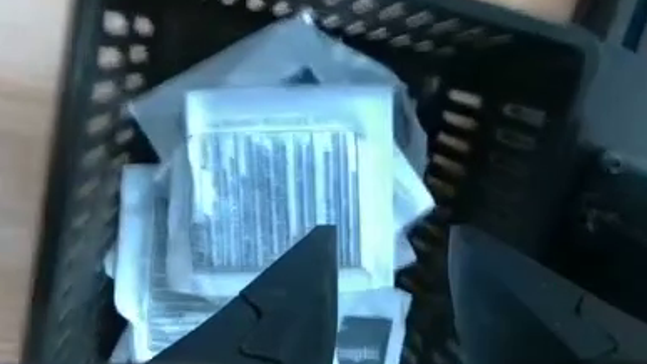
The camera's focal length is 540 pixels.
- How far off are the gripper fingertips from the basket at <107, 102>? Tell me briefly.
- Approximately 0.067 meters.
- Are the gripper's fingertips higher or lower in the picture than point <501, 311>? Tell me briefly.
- The gripper's fingertips are higher in the picture.
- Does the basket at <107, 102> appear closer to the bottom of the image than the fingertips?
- No.
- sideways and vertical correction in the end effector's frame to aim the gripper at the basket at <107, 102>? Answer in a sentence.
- Move 0.061 meters to the left and 0.026 meters up.
